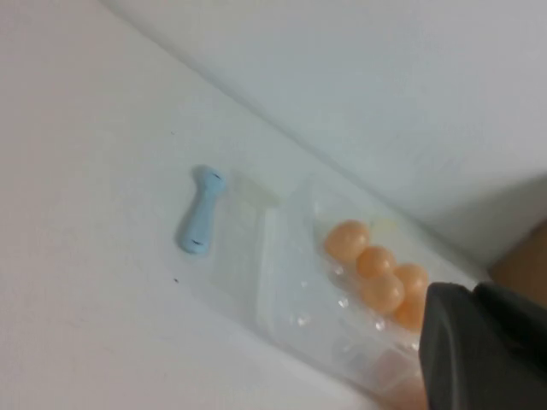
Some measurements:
Q1. I'd like to know the distance between point (127, 336) and point (127, 107). Measure in inches.
A1. 10.1 inches

Q2. How far is point (182, 350) from point (132, 205), in inches?
A2. 4.7 inches

Q3. the camera and point (127, 336) less than 20 inches apart?
A3. yes

Q4. How far away from the viewer does point (182, 350) sit, in inches?
A4. 12.0 inches

